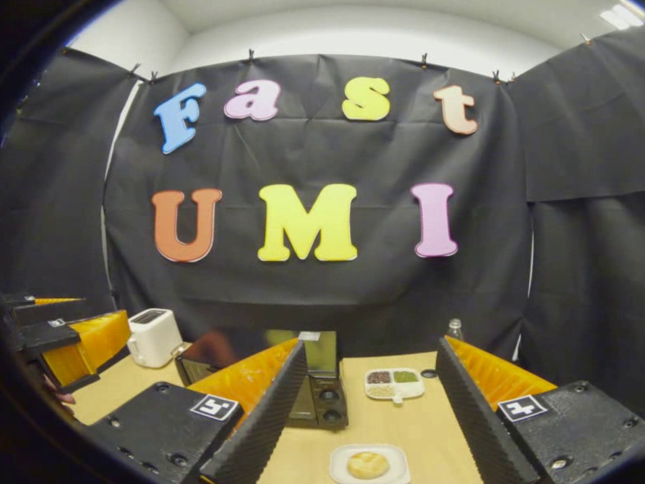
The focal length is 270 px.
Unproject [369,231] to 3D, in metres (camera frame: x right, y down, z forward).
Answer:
(0.163, -0.041, 0.907)

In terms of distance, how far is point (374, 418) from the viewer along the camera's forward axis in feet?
1.55

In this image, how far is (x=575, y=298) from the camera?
558 mm

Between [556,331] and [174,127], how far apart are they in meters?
1.78

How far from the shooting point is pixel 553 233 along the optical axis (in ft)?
2.29

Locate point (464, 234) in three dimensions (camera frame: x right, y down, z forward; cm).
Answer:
(53.2, -3.4, 87.9)

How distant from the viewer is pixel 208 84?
2.894 feet

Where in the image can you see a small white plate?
[369,465]

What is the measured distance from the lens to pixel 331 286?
0.90m

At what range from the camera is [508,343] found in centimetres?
84.2

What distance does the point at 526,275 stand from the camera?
0.83 metres

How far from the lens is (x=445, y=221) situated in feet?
2.88

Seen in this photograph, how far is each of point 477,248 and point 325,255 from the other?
581mm

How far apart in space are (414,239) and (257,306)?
62.6 centimetres

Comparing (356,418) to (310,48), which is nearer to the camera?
(356,418)

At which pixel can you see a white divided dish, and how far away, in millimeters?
(394,383), 593 millimeters

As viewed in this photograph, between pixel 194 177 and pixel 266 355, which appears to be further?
pixel 194 177

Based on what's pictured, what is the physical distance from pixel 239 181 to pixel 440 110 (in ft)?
2.88

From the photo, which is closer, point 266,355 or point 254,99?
point 266,355
